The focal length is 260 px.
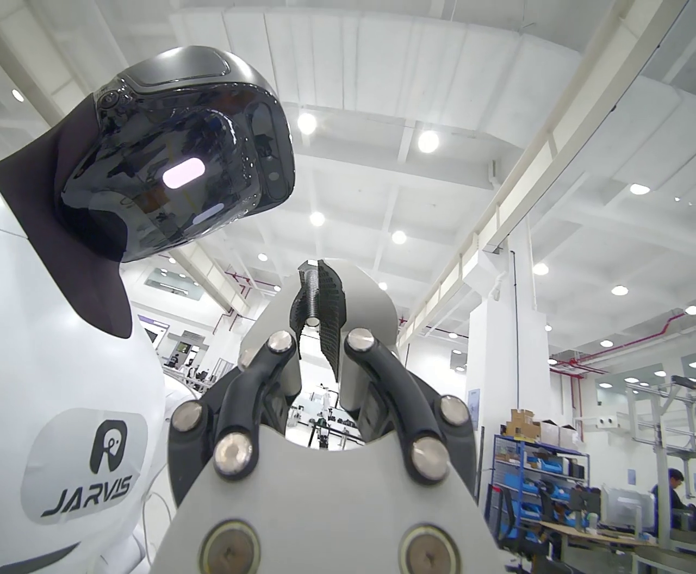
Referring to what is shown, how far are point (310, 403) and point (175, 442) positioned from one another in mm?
6587

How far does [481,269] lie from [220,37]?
4.903 meters

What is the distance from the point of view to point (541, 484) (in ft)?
11.424

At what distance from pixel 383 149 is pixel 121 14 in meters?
4.006

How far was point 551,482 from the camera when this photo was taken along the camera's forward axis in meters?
3.503

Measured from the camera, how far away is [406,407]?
0.068m

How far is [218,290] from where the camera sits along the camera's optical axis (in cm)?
695.7

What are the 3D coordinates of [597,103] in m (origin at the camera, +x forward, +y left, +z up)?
(2.338, -2.650, 1.746)

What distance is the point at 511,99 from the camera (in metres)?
3.117

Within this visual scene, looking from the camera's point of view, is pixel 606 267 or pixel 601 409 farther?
pixel 601 409

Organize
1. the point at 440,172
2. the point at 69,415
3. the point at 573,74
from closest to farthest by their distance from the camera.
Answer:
the point at 69,415
the point at 573,74
the point at 440,172

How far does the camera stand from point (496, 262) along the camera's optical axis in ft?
14.304

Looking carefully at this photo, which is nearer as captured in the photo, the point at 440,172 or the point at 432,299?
the point at 440,172

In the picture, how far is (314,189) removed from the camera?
4.776 meters

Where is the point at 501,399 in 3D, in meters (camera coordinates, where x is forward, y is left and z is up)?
(3.926, -2.579, -1.908)

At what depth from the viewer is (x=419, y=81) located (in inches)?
127.02

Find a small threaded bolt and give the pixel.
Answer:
(311, 297)

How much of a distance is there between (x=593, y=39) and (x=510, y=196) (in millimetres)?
1905
